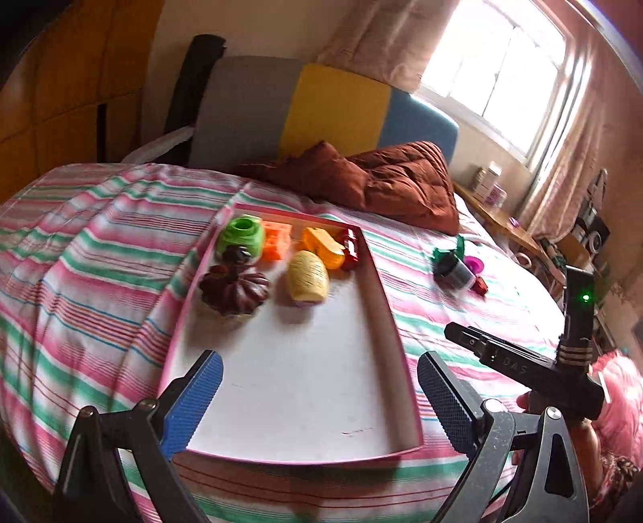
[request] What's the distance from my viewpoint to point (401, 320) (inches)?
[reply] About 11.2 in from the camera.
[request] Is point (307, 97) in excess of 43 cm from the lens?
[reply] Yep
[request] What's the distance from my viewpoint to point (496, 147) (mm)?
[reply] It's 1109 mm away.
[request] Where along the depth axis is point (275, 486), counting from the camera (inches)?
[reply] It's roughly 5.0 in from the lens.
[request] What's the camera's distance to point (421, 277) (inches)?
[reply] Roughly 14.9 in from the viewpoint.
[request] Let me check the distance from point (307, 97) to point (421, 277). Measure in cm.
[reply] The distance is about 83.2 cm.
